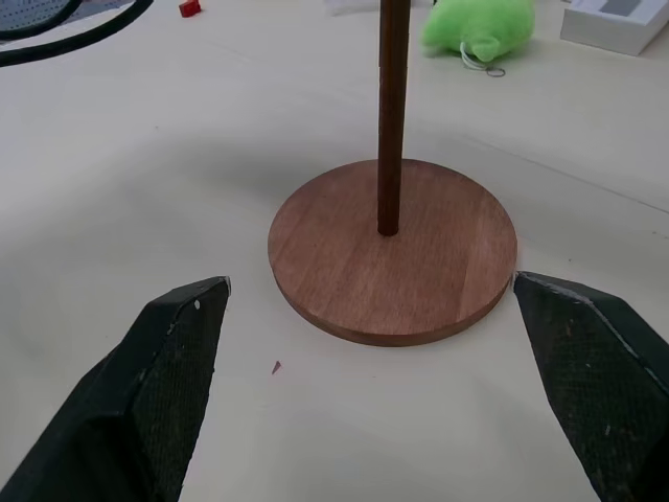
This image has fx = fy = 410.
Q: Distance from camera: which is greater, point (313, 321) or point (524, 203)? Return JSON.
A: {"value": "point (524, 203)"}
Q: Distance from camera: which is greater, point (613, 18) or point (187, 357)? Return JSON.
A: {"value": "point (613, 18)"}
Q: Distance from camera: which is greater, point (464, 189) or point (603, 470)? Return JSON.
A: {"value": "point (464, 189)"}
